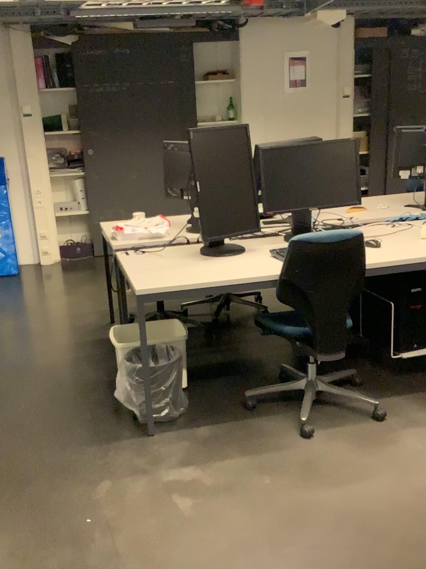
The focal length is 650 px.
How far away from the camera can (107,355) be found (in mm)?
4059

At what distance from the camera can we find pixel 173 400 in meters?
3.19

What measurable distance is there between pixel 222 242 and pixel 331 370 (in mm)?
951

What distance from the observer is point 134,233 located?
3.87 metres

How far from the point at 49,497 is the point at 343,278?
158 centimetres

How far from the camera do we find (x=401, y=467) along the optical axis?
8.83 feet

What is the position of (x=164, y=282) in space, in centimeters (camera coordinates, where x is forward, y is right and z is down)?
(297, -22, -1)

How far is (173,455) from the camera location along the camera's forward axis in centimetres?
287

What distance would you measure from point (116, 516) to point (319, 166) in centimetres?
212

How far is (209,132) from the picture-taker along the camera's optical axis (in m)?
3.29

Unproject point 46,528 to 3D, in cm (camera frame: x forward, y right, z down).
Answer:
(238, -63, 91)

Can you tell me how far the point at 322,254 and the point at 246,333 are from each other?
4.93ft

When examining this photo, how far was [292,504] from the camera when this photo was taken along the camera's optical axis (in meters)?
2.48

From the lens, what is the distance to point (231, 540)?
7.46ft

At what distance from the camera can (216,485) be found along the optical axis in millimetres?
2621

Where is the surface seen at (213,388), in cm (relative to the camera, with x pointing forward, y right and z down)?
(352, 0, 57)
